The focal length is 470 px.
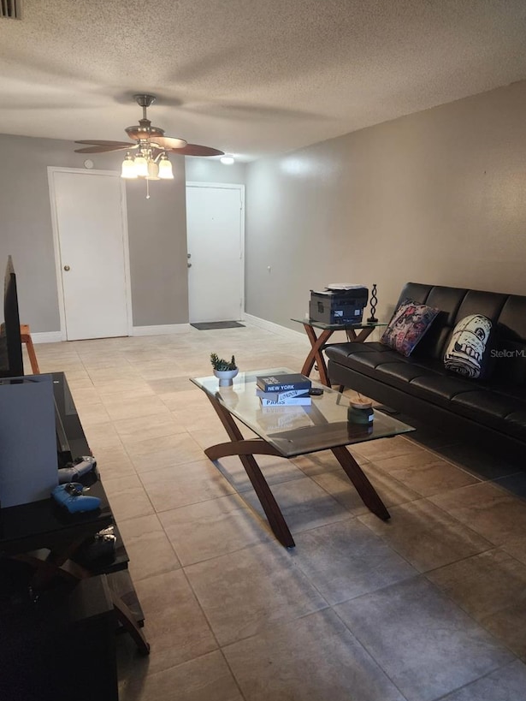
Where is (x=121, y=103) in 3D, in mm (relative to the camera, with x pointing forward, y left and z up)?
(3717, 1112, 1941)

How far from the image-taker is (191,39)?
98.1 inches

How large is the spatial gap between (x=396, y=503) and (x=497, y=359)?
1.21m

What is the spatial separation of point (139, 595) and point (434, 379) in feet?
6.51

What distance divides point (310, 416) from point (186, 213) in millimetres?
4787

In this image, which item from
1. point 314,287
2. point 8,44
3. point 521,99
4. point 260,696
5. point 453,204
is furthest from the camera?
point 314,287

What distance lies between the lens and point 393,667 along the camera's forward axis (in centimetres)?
144

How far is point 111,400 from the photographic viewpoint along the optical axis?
3723 mm

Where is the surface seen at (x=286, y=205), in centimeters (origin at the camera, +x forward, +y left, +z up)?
(583, -30, 178)

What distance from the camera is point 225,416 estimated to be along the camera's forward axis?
8.42 feet

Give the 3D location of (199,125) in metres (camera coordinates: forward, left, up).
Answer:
(4.43, 0.59, 2.11)

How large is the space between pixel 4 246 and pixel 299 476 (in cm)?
449

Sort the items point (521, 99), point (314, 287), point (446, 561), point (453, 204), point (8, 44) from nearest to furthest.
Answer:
point (446, 561) < point (8, 44) < point (521, 99) < point (453, 204) < point (314, 287)

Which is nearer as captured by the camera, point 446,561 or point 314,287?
point 446,561

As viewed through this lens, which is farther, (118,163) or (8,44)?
(118,163)

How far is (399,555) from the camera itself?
194 cm

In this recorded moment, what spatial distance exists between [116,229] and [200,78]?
9.98ft

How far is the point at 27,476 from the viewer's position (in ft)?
3.85

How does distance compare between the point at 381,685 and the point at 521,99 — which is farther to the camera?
the point at 521,99

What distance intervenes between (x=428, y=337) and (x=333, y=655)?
244cm

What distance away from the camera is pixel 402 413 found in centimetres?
304

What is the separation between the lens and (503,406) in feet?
7.87

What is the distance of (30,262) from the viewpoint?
5414 mm
